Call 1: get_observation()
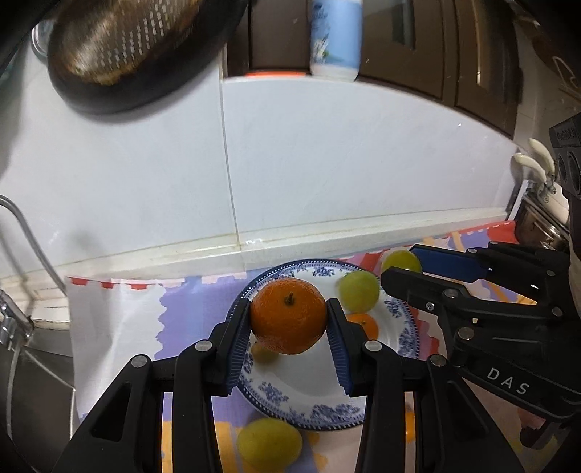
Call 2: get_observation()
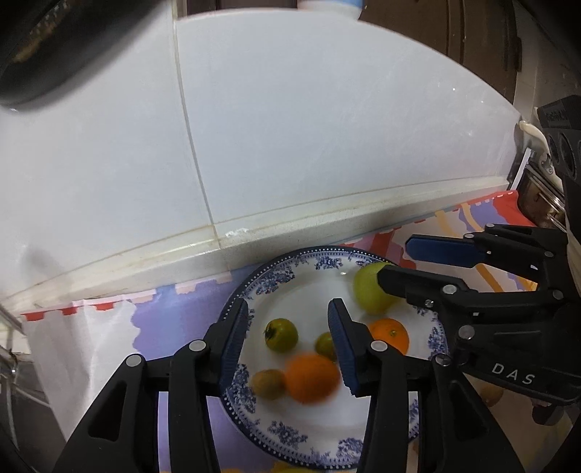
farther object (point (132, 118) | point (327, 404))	Point (327, 404).
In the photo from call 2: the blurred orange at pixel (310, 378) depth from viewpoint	133 millimeters.
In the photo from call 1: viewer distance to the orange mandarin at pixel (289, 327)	90 millimeters.
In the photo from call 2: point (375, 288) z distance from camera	174 millimeters.
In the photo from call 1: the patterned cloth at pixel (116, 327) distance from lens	219 millimeters.
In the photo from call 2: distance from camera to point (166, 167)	149 millimeters.
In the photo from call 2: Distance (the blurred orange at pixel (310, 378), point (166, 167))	189 millimeters.
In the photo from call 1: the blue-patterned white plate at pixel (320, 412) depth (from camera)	159 millimeters.
